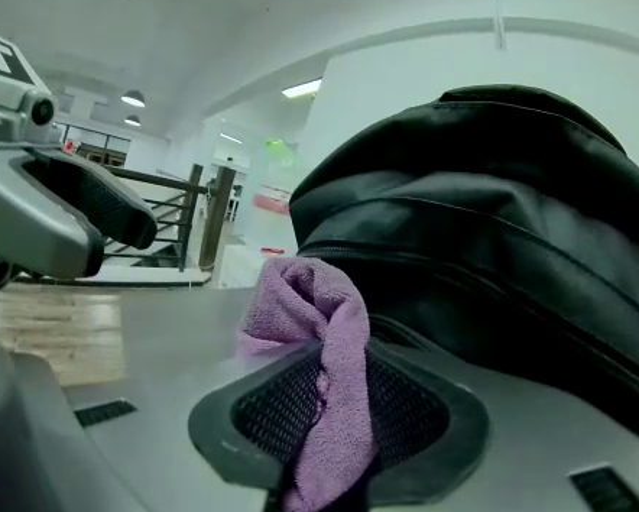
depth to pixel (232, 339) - 539 millimetres.
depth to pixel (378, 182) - 119 millimetres.
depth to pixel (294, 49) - 1311 millimetres.
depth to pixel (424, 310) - 112 millimetres.
